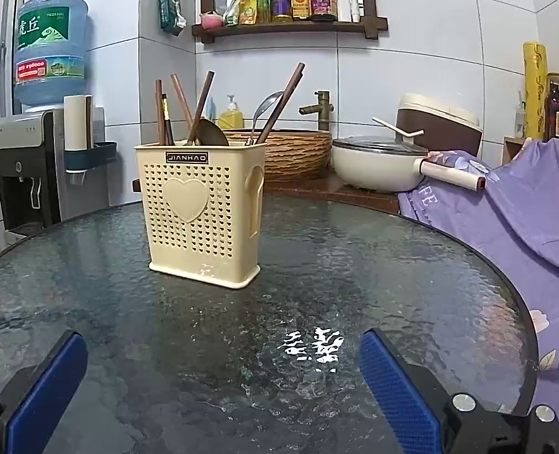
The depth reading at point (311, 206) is 74.7 centimetres.
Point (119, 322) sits 29.3 centimetres from the camera.
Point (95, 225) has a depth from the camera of 56.6 centimetres.
